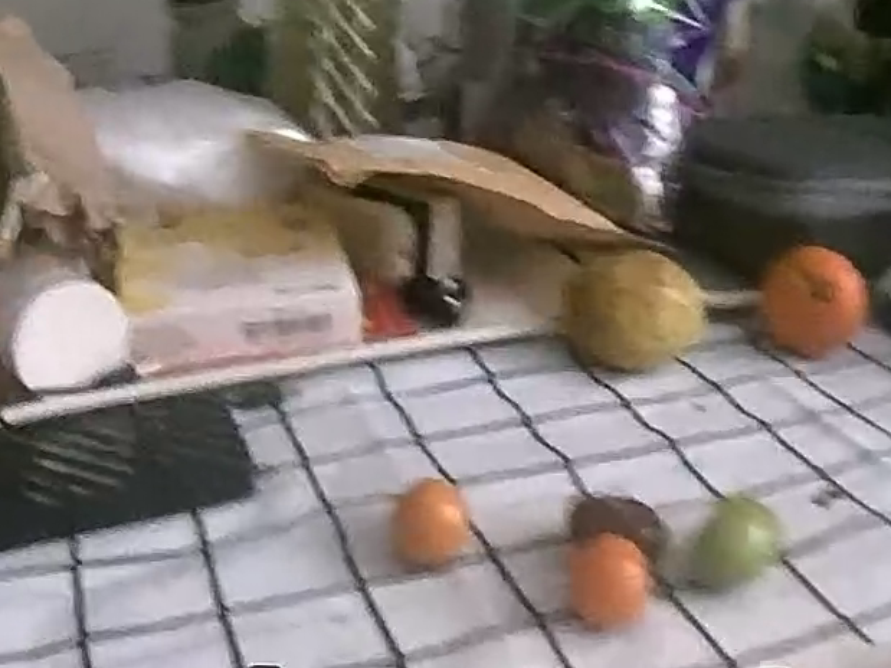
When the wrist drifts left in the image from above the small orange at [813, 294], is it going toward or away from the yellow-green fruit at [629, 308]? Toward.
To move the small orange at [813, 294] farther from the frame's centre, would a right or left pan of the camera help? Left.
Hit the yellow-green fruit at [629, 308] from its right side, as seen in the image: would it move toward the picture's middle? Yes.
